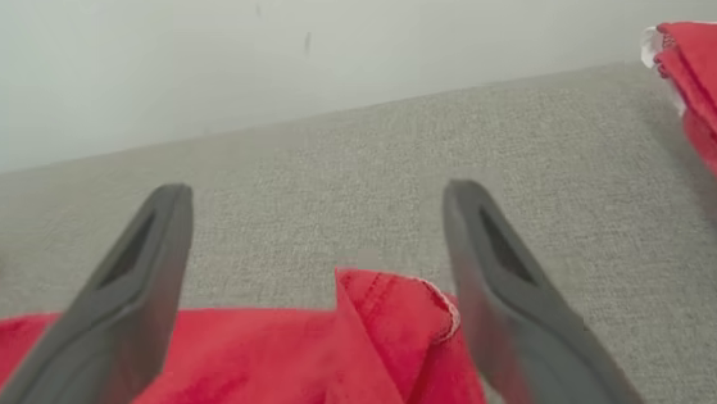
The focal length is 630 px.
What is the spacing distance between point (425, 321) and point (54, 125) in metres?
0.525

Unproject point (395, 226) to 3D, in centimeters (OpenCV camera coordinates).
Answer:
(1.5, 1.0, 27.2)

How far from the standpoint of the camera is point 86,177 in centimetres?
39.1

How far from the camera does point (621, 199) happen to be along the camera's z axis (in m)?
0.256

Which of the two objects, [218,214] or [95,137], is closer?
[218,214]

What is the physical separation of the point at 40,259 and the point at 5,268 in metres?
0.019

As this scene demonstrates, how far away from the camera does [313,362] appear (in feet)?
0.656

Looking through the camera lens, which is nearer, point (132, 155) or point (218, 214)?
point (218, 214)

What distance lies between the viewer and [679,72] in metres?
0.252

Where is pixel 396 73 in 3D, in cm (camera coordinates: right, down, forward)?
(3.3, -11.2, 54.7)

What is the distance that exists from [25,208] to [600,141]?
0.317 m

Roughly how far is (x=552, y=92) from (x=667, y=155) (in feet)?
0.313

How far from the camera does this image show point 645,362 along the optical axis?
0.191 m

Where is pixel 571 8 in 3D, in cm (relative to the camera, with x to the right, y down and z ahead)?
(17.1, -15.6, 50.9)

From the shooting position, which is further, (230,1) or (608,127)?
(230,1)

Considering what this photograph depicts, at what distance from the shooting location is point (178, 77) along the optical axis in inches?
22.14

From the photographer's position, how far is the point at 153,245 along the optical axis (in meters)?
0.092

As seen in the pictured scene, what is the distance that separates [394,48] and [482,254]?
462 millimetres

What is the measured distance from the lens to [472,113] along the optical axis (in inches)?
14.05

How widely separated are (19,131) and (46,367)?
0.613 meters

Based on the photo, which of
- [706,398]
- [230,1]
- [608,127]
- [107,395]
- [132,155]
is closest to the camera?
[107,395]

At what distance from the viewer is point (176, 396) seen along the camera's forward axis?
0.659 feet

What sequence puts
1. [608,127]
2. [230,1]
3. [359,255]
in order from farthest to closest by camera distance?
[230,1]
[608,127]
[359,255]
